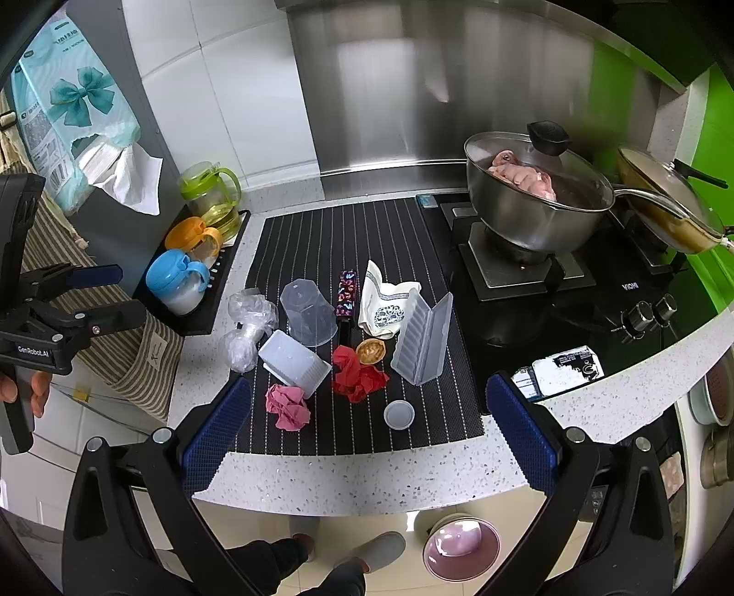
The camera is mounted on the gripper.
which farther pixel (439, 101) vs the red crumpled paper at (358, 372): Pixel (439, 101).
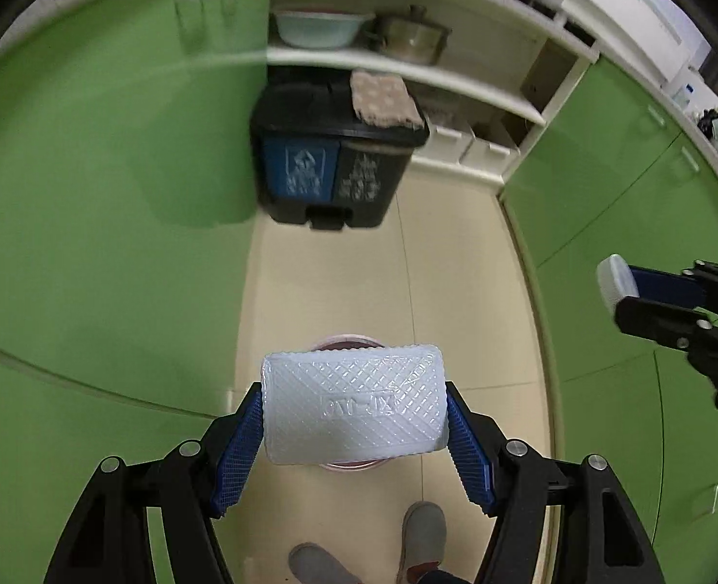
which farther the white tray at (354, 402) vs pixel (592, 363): Pixel (592, 363).
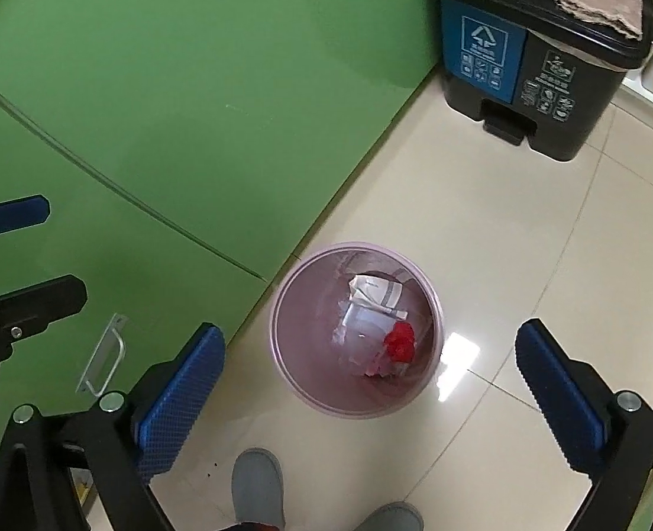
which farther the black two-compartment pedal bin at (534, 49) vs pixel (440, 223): Pixel (440, 223).
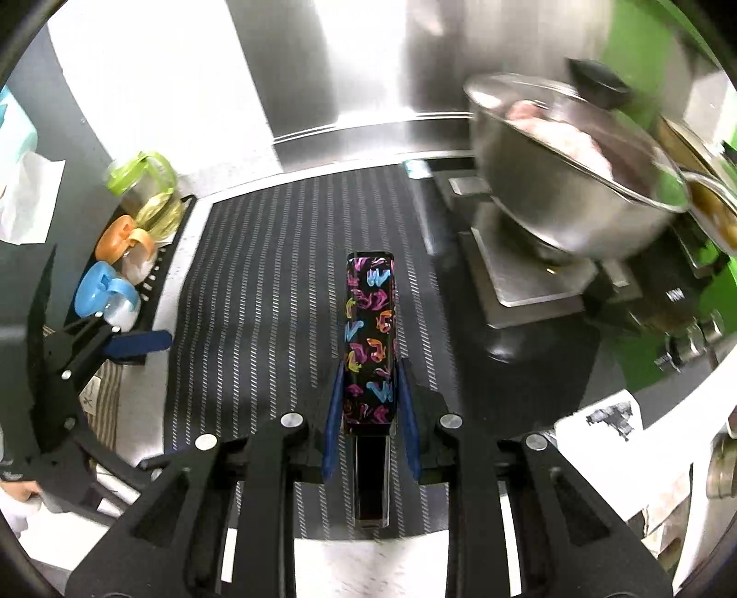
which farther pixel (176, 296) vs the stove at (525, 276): Pixel (176, 296).
